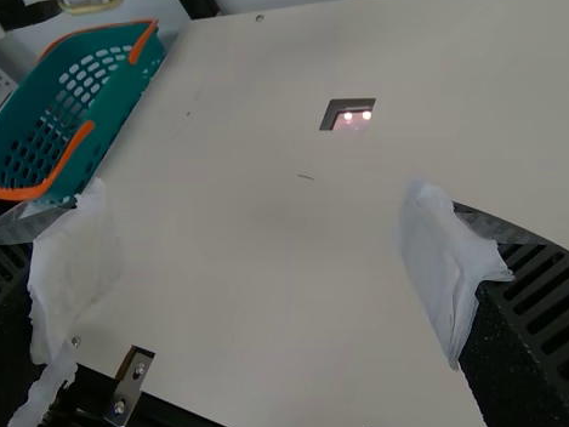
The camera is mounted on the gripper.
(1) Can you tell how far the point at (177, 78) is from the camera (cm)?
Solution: around 78.3 cm
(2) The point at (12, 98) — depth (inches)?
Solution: around 33.7 in
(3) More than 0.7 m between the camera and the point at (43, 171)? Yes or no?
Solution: yes
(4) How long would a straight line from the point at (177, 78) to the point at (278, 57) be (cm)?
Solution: around 18.5 cm
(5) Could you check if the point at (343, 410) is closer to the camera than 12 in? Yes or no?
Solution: no
